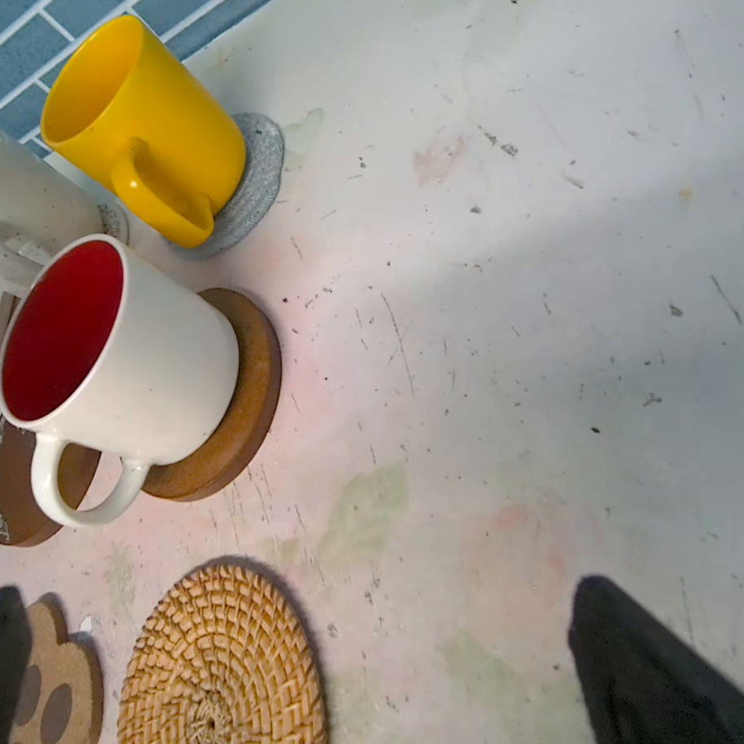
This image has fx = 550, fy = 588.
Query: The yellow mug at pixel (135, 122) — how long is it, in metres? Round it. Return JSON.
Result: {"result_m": 0.12}
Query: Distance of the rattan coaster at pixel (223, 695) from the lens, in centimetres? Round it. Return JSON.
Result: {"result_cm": 23}
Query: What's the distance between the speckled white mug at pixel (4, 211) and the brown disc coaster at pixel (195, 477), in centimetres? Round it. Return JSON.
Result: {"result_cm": 20}
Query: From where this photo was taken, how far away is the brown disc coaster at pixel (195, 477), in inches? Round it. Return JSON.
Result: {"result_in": 11}
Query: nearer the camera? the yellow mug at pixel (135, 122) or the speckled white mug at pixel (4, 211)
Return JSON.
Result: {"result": "yellow mug"}
